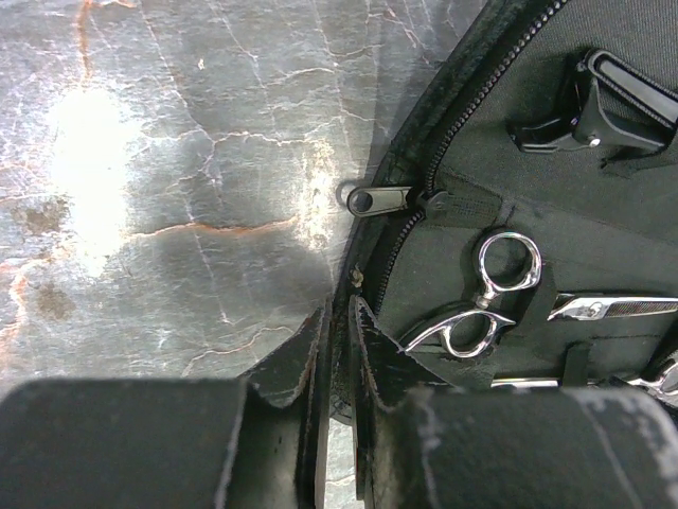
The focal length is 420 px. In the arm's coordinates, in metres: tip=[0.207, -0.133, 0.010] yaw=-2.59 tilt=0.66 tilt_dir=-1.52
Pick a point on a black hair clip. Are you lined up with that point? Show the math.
Black hair clip: at (599, 107)
Where the gripper would land if lowered vertically: (340, 307)
Error right in the image ≈ 0.083 m
Error up in the image ≈ 0.068 m
Image right, in the arm's axes = (cos(yaw), sin(yaw)) = (cos(-2.59), sin(-2.59)) = (-0.852, -0.524)
Image up, in the arm's axes = (-sin(yaw), cos(yaw)) = (0.524, -0.852)
Move = error right · image right + error up · image up = 0.083 · (-0.852, -0.524) + 0.068 · (0.524, -0.852) = (-0.035, -0.101) m
Goal = tip + move = (0.207, -0.133) + (-0.035, -0.101) = (0.172, -0.234) m
Length of the move = √((-0.035)² + (-0.101)²) = 0.107 m
Lined up (within 0.02 m)? 0.107 ≥ 0.02, so no
